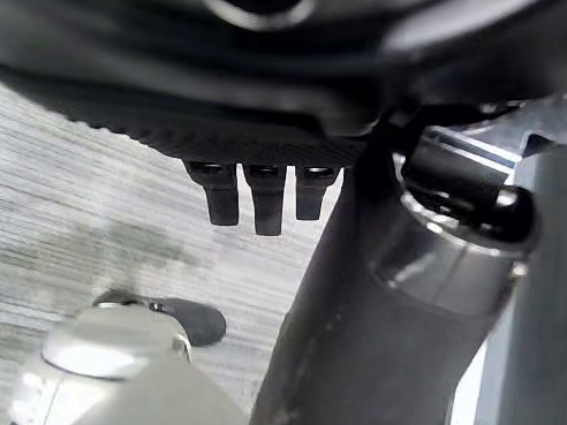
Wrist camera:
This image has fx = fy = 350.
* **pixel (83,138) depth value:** 56.5cm.
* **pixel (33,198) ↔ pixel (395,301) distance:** 61.7cm.
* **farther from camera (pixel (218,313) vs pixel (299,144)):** Pixel (218,313).
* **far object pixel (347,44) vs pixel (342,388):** Pixel (342,388).
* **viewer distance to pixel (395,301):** 5.8cm.
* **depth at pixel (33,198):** 54.2cm.
